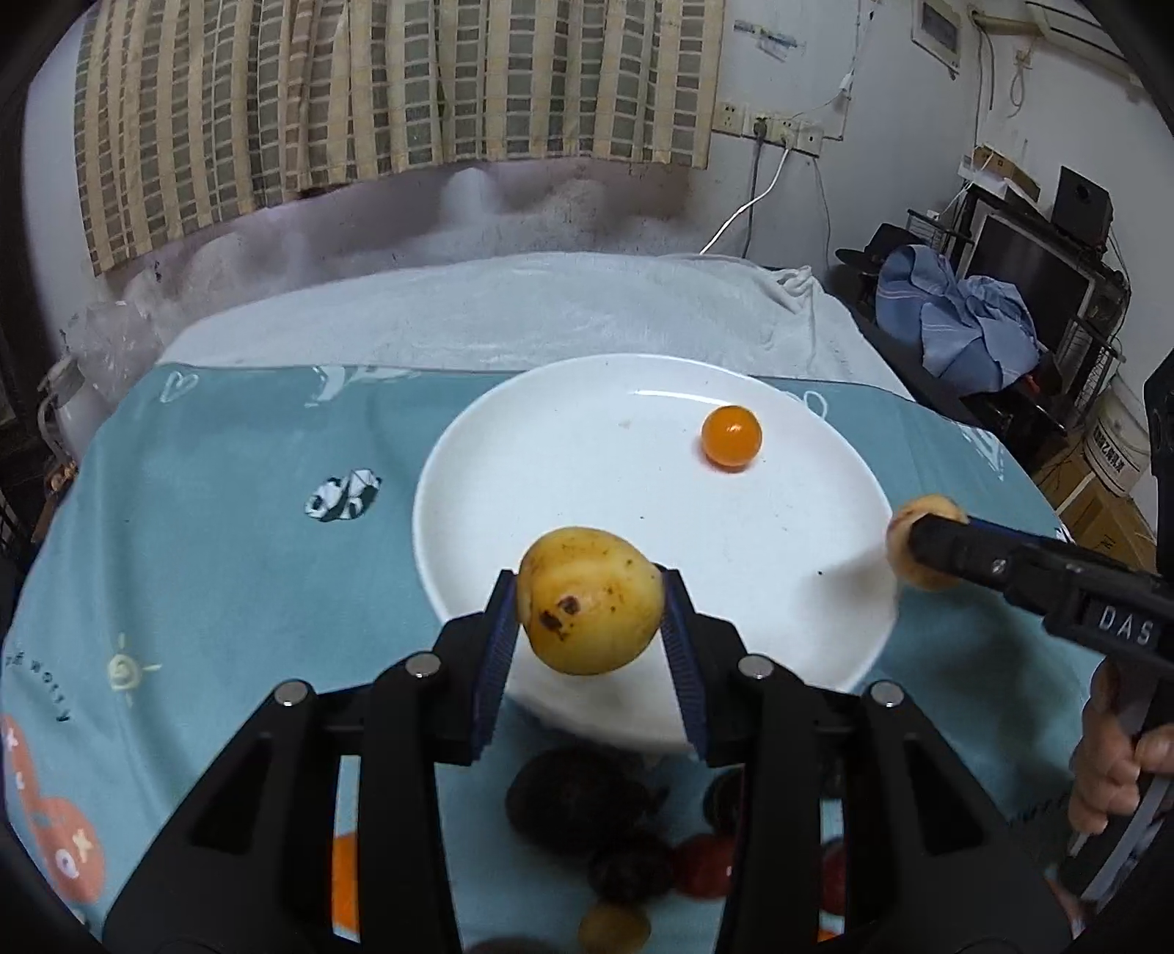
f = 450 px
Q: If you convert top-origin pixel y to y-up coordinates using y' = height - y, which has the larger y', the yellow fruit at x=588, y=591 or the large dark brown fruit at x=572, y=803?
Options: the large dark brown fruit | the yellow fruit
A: the yellow fruit
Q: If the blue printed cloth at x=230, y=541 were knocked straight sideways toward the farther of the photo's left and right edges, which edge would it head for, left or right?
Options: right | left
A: right
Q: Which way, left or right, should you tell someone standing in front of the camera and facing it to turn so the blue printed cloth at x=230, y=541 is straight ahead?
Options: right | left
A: right
